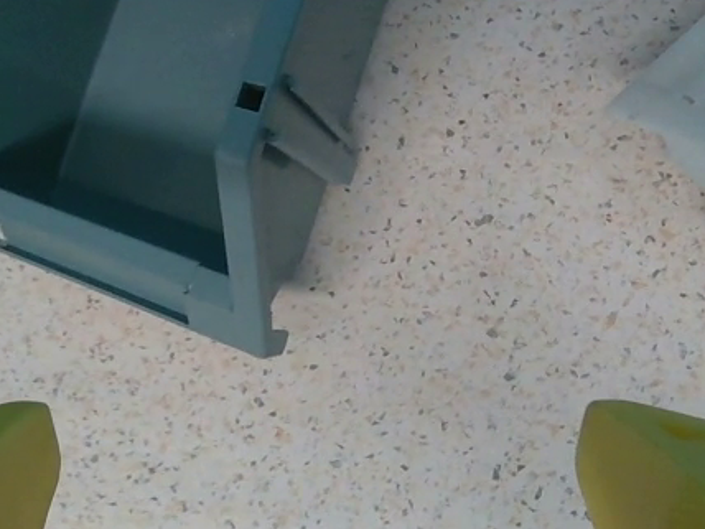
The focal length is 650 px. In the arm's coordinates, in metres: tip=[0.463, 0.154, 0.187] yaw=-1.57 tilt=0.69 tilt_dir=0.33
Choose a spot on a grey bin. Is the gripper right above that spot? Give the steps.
Grey bin: pixel (157, 38)
Spot straight below the gripper: (425, 356)
Offset right in the picture ≈ -0.118 m
Offset up in the picture ≈ 0.145 m
Picture right, in the arm's axes = (cos(yaw), sin(yaw)) = (cos(-1.57), sin(-1.57)) = (0.001, -1.000)
Picture up, in the arm's axes = (-sin(yaw), cos(yaw)) = (1.000, 0.001)
Move = offset right × picture right + offset up × picture up = -0.118 × (0.001, -1.000) + 0.145 × (1.000, 0.001) = (0.145, 0.118) m
Goal = tip + move = (0.463, 0.154) + (0.145, 0.118) = (0.608, 0.272) m
Length of the move = √(0.145² + 0.118²) = 0.187 m
Lined up (within 0.02 m)? 0.187 ≥ 0.02, so no
